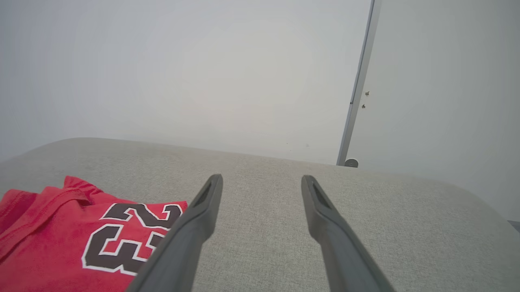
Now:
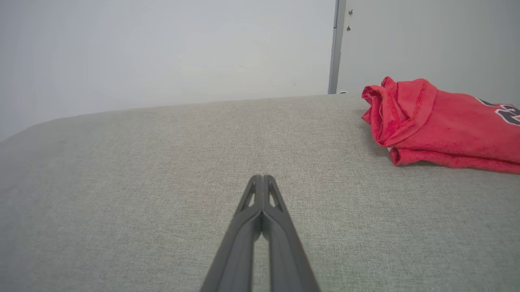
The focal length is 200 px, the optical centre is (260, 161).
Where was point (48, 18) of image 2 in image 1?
[105, 52]
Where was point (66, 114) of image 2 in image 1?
[95, 131]
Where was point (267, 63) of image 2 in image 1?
[286, 123]
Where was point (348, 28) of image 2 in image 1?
[363, 106]
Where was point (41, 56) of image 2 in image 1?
[89, 79]
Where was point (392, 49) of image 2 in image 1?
[402, 130]
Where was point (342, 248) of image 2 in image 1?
out of view
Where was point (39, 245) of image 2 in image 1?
hidden
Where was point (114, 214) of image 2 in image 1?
hidden
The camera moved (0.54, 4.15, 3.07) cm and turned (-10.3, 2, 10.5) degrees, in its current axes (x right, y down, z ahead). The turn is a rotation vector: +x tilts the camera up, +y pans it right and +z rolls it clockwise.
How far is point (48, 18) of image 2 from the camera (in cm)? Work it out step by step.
Same point in image 1: (105, 52)
Lens distortion: too large to triangulate
Depth by eye: about 52.8 cm
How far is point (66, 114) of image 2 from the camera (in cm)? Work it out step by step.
Same point in image 1: (95, 131)
Lens distortion: too large to triangulate
Depth by eye: about 74.6 cm
